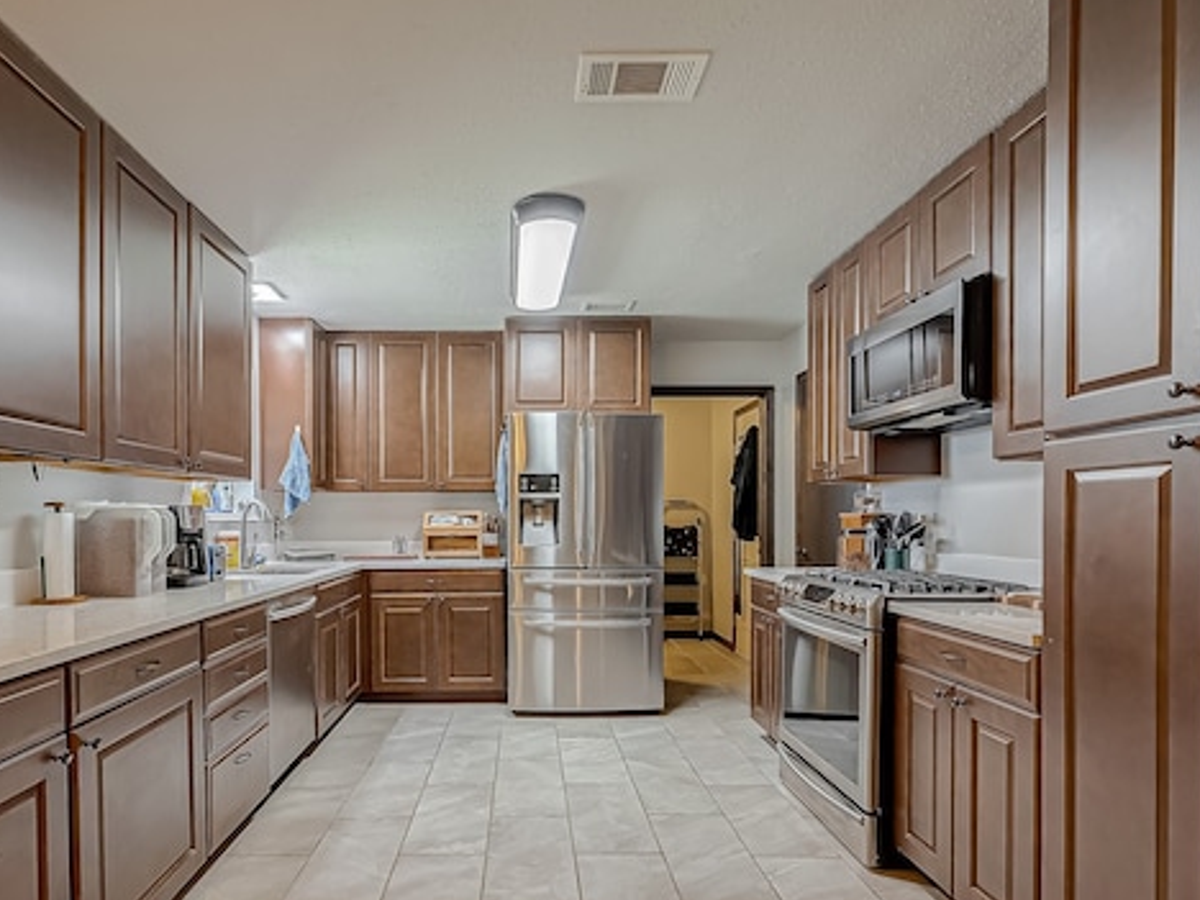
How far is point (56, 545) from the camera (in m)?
2.402
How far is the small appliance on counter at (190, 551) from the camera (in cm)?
317.2
